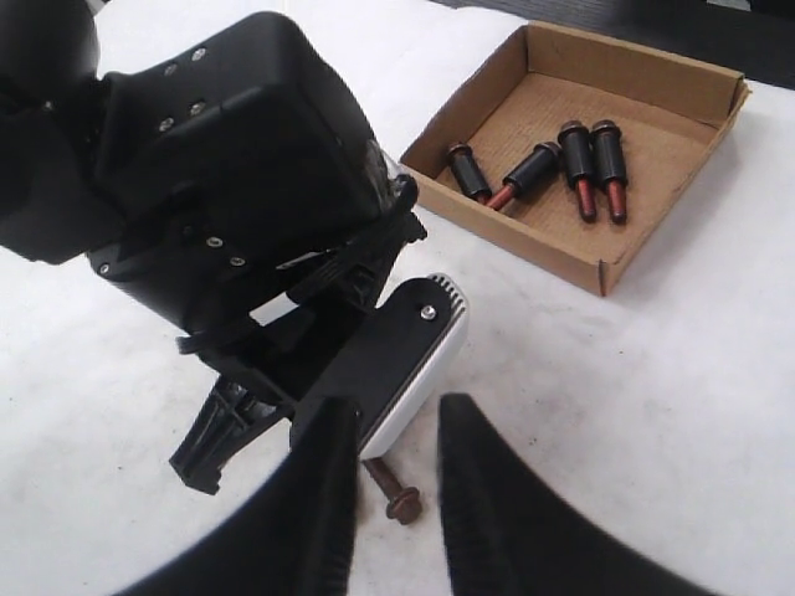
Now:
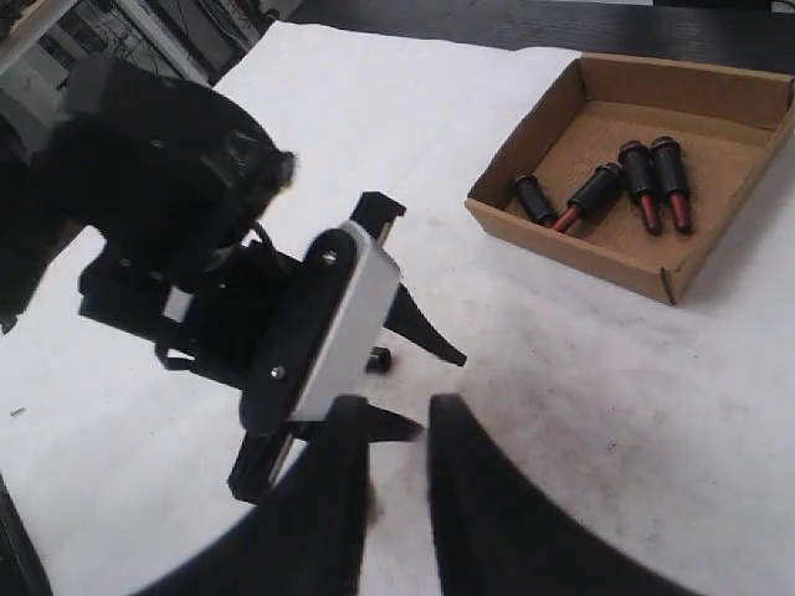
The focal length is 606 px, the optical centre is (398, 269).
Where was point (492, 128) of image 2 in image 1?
[427, 89]
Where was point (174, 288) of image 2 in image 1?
moved
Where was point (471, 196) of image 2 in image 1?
[403, 162]
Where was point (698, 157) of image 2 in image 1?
[637, 145]
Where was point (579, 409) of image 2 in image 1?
[501, 399]
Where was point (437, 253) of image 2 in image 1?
hidden
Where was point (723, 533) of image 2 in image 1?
[638, 537]
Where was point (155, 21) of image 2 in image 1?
out of view
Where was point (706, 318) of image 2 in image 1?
[634, 313]
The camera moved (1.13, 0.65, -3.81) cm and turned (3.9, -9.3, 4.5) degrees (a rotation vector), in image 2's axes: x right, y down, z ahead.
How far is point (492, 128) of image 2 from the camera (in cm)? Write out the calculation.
In image 1: (427, 89)
Lens distortion: small
Without the rotation = (427, 89) rotated by (-3.9, 9.3, -4.5) degrees = (513, 125)
Shift in x = 513 − 492 = 21 px
Pixels from centre = 513 − 398 = 115 px
Depth = (focal length × move right − pixels from centre × move ahead) / shift = (606 × 1.13 − 115 × (-3.81)) / 21 = (684.78 − (-438.15)) / 21 = 1122.93 / 21 = 53.5 cm
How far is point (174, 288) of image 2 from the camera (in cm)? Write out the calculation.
In image 1: it moved, so can't triangulate
Depth by eye ≈ 24.1 cm
